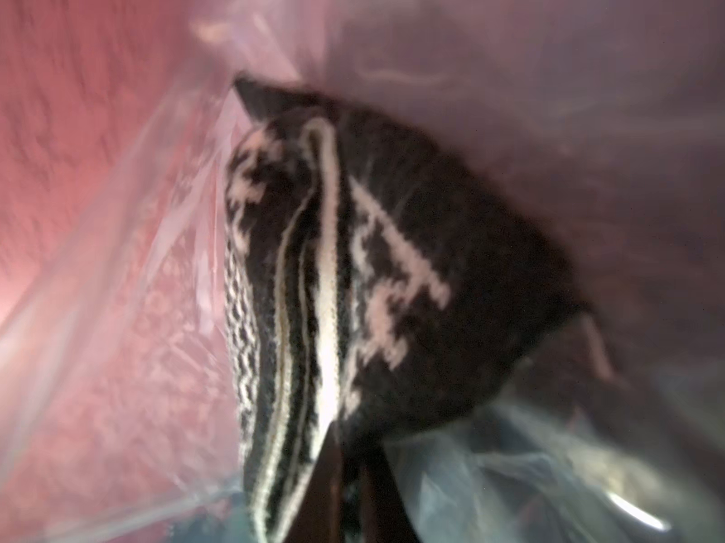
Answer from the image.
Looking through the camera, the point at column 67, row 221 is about 48.9 cm away.
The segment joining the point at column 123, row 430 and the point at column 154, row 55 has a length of 66.4 cm.
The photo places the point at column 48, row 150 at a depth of 45.4 cm.
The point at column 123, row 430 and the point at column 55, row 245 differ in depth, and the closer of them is the point at column 55, row 245.
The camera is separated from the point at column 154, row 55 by 47.6 cm.
